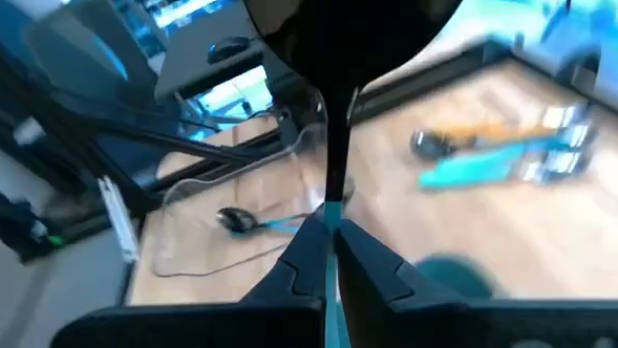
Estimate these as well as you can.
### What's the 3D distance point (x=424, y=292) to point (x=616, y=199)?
44.2 cm

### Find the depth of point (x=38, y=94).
47.6 cm

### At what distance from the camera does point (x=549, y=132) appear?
45.8 cm

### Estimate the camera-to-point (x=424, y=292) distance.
6.2 cm

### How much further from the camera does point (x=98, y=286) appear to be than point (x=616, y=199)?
19.1 cm

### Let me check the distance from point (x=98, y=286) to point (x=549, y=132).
73.0 cm

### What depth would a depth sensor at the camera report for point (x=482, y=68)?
60.7 cm

